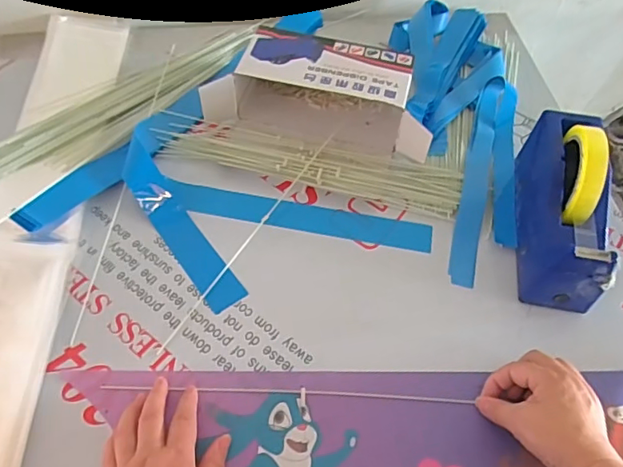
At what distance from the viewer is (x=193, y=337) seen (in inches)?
20.22

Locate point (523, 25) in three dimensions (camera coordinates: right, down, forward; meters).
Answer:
(0.369, -0.362, 0.899)

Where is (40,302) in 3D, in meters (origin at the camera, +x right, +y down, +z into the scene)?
(-0.272, 0.069, 0.517)

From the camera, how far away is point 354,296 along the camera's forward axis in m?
0.548

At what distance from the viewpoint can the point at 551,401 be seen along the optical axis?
1.398 feet

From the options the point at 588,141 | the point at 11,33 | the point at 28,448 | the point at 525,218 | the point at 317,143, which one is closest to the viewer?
the point at 28,448

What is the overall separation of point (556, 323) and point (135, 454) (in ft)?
1.391

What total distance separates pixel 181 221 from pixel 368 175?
22.8cm

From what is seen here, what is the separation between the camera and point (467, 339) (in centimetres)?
52.4

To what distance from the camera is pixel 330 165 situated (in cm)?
62.1

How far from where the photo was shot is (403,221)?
60.5cm

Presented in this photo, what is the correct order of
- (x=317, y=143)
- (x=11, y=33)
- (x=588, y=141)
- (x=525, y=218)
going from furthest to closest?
(x=11, y=33)
(x=317, y=143)
(x=525, y=218)
(x=588, y=141)

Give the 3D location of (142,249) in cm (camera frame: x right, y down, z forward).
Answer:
(-18.6, 1.7, 56.8)

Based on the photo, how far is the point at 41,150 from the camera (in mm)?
615

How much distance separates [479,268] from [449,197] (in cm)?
9.3

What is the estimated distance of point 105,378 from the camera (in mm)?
486

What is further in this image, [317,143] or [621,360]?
[317,143]

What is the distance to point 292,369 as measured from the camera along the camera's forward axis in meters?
0.501

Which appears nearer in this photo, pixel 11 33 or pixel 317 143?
pixel 317 143

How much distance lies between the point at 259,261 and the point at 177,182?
14.5 centimetres

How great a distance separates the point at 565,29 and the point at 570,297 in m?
0.620

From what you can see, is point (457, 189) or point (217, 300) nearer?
point (217, 300)

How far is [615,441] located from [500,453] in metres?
0.107
